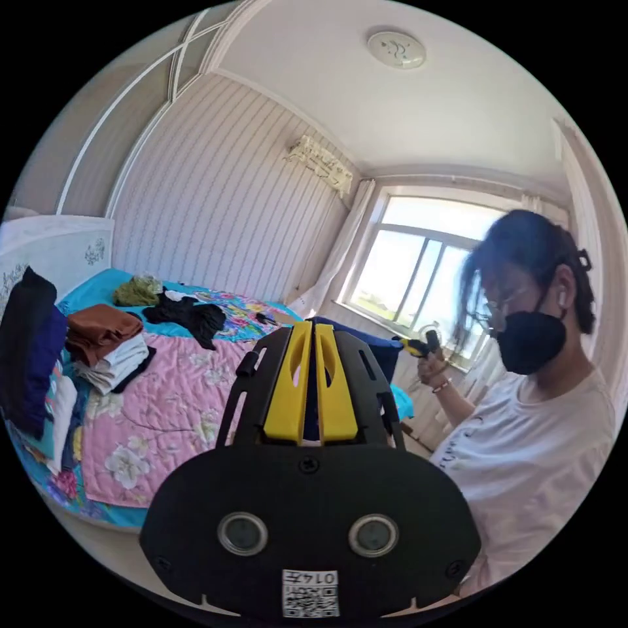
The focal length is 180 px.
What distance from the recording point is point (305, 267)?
8.712 feet

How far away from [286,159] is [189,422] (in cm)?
265.8

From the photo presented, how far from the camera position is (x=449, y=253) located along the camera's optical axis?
5.948 feet

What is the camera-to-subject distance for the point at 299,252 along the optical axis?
8.158 ft

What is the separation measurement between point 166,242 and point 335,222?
2.296 meters

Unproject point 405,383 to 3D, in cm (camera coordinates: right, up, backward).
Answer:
(97.7, -70.0, -182.2)

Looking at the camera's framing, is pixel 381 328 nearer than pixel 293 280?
Yes

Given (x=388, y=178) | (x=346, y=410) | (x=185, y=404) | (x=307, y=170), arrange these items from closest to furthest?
(x=346, y=410) → (x=185, y=404) → (x=307, y=170) → (x=388, y=178)

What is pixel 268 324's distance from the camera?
168.2 cm

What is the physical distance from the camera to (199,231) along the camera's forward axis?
161.5 centimetres

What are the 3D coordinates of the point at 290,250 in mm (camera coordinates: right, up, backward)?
(-370, 932, -2393)

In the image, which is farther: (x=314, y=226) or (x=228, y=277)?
(x=314, y=226)

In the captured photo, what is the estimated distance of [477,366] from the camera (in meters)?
1.253

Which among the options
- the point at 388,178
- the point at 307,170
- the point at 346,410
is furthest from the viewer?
the point at 388,178

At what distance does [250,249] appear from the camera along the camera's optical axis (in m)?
2.068

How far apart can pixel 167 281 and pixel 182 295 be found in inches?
21.19

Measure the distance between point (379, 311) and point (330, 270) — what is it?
2.931ft

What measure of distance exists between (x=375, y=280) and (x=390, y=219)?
3.416ft

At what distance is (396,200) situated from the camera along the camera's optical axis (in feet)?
8.048

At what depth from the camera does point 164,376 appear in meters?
0.574

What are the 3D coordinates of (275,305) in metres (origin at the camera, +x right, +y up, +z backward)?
(-0.562, 0.181, -2.409)

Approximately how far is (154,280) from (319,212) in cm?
220.8

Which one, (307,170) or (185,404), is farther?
(307,170)
